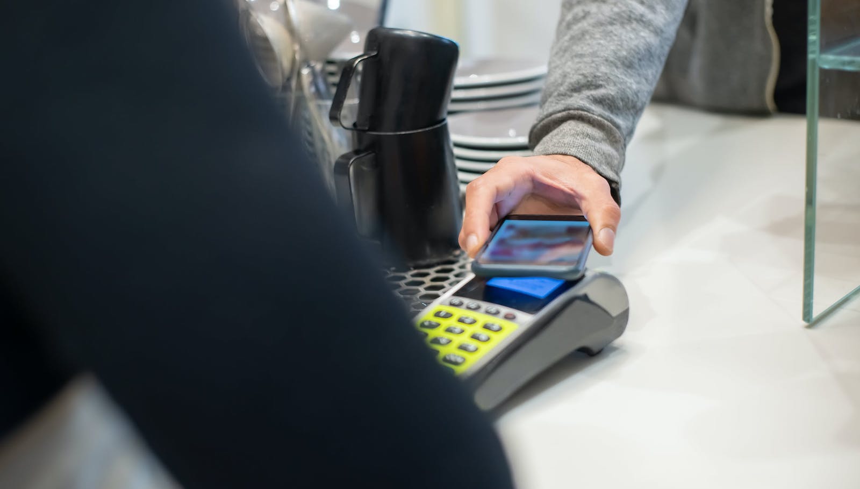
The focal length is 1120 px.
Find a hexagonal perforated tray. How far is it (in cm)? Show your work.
Location: (428, 281)
Opposite edges: (395, 292), (470, 266)
Span in pixels = sqrt((470 - 395)^2 + (292 - 266)^2) = 79 px
Physical span ≈ 6.3 cm
Distance = focal length * physical span / span in pixels = 1120 * 6.3 / 79 = 89.3 cm
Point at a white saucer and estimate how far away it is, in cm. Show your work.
Location: (496, 71)
Opposite edges: (454, 75), (545, 68)
Span in pixels = sqrt((545 - 454)^2 + (75 - 68)^2) = 91 px
Physical span ≈ 10.4 cm
Distance = focal length * physical span / span in pixels = 1120 * 10.4 / 91 = 128.0 cm
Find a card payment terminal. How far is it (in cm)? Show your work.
Location: (520, 328)
Opposite edges: (431, 347), (627, 304)
Span in pixels = sqrt((627 - 431)^2 + (347 - 304)^2) = 201 px
Physical span ≈ 13.3 cm
Distance = focal length * physical span / span in pixels = 1120 * 13.3 / 201 = 74.1 cm
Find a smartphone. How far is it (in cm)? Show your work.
Location: (536, 247)
Opposite edges: (475, 256), (593, 239)
Span in pixels = sqrt((593 - 475)^2 + (256 - 239)^2) = 119 px
Physical span ≈ 8.5 cm
Distance = focal length * physical span / span in pixels = 1120 * 8.5 / 119 = 80.0 cm
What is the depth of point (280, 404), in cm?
48.1
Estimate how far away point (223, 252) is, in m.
0.475
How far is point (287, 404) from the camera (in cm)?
48.2
